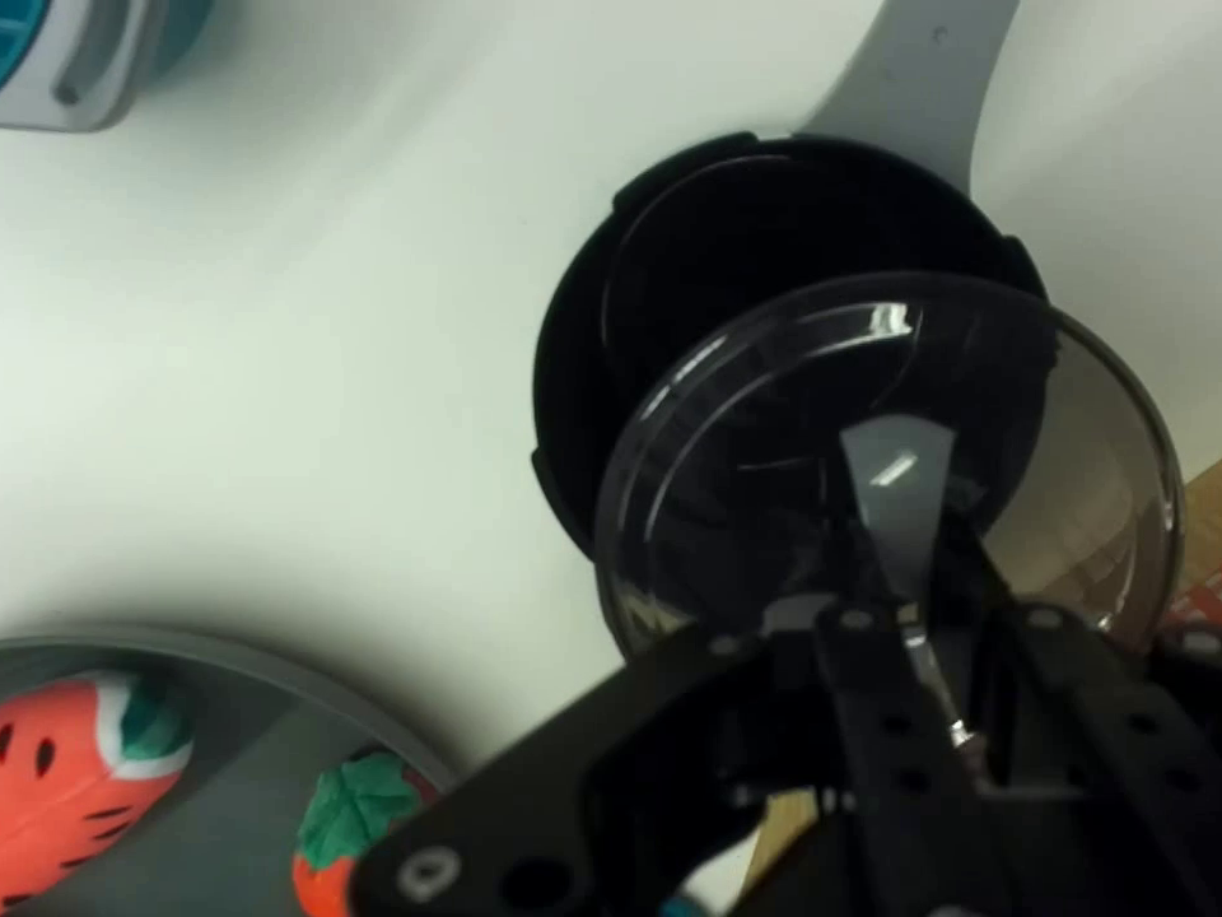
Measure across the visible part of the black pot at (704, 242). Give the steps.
Physical span ~ 9.7 cm
Opposite edges: (533, 408), (942, 179)
Span in pixels = sqrt((942 - 533)**2 + (408 - 179)**2) = 469 px
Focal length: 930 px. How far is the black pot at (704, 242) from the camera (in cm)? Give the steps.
Distance from the camera = focal length * physical span / span in pixels = 930 * 9.7 / 469 = 19.2 cm
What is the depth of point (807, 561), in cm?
18.3
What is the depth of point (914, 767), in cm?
9.2
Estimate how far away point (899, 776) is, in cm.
9.0
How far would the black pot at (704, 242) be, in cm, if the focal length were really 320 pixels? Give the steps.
Distance from the camera = focal length * physical span / span in pixels = 320 * 9.7 / 469 = 6.6 cm
